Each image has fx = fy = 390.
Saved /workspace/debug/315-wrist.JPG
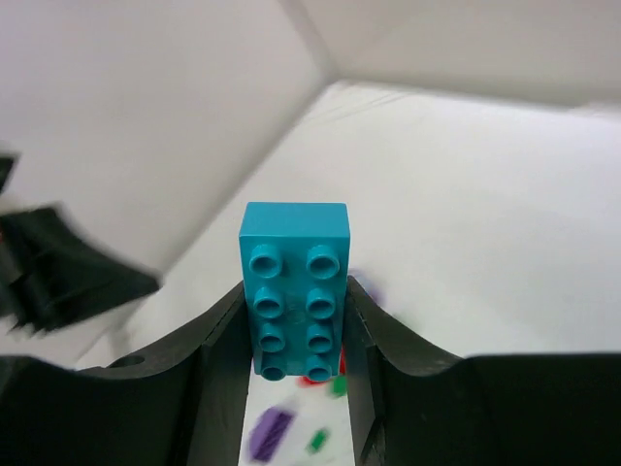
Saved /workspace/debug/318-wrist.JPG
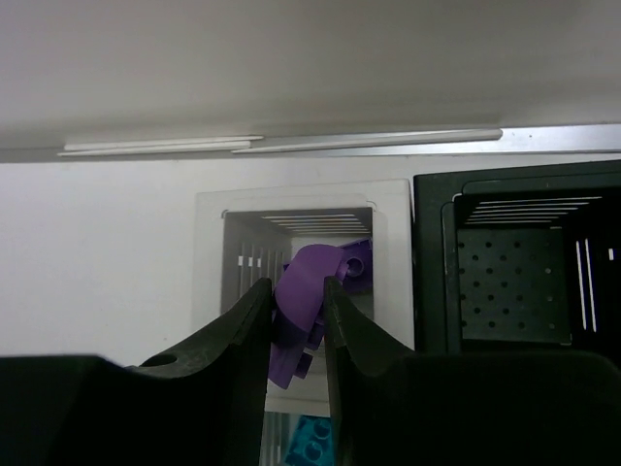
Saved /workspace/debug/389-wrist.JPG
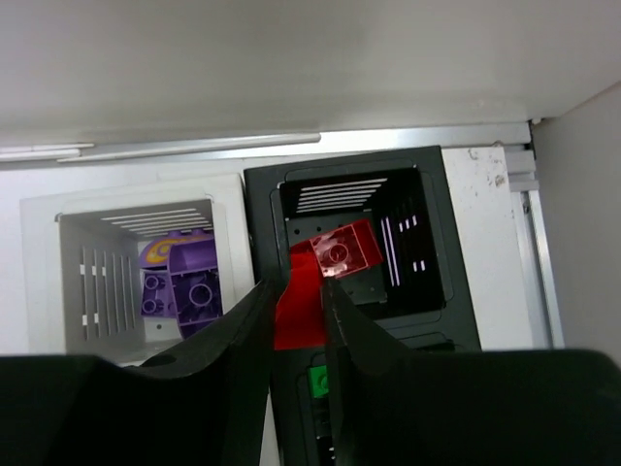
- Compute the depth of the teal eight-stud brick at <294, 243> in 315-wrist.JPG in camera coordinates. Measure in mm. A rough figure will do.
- I'd estimate 109 mm.
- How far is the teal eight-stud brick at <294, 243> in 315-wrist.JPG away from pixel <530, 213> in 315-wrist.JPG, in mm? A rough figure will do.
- Around 384 mm.
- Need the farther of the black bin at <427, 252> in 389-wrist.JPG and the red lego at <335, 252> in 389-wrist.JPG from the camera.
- The red lego is the farther one.
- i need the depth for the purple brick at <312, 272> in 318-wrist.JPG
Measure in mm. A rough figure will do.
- The depth is 156 mm.
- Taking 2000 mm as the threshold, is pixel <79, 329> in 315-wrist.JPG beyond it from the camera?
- Nope
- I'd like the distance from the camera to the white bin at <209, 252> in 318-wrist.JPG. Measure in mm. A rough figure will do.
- It's 191 mm away.
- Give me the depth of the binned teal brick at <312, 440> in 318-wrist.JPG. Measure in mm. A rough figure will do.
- Close to 252 mm.
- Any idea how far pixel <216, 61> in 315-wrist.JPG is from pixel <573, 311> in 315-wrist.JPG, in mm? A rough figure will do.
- It comes to 689 mm.
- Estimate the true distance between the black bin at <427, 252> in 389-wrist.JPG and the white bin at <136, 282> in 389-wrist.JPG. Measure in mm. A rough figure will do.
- Roughly 196 mm in a straight line.
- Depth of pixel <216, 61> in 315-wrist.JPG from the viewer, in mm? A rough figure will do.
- Approximately 721 mm.
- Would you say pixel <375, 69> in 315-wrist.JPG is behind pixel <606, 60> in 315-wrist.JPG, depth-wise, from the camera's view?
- Yep
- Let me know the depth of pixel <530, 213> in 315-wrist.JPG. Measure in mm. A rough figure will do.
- 408 mm.
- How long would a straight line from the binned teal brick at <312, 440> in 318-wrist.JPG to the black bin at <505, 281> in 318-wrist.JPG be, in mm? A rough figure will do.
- 164 mm or so.
